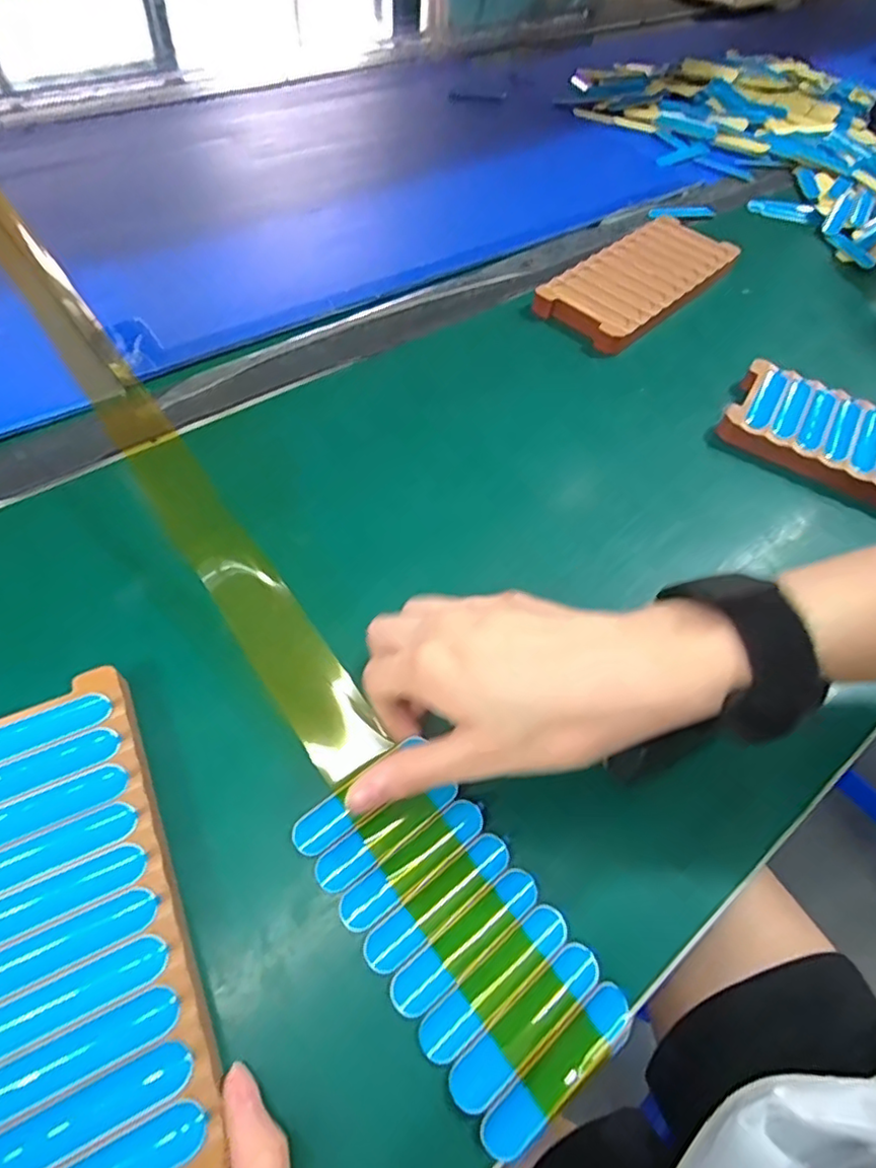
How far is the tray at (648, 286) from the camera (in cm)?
46.5
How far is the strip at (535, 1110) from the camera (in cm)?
20.1
